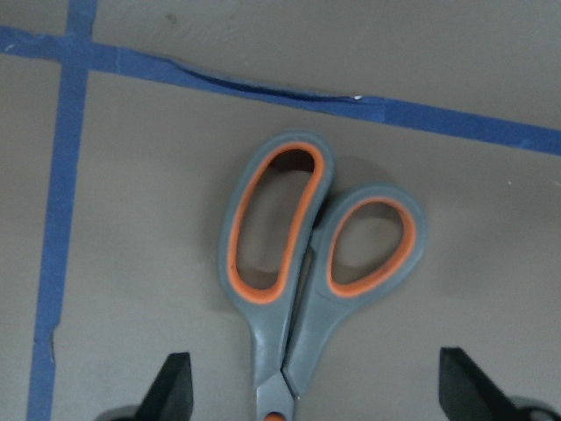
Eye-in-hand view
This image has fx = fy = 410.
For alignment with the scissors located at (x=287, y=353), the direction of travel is left.
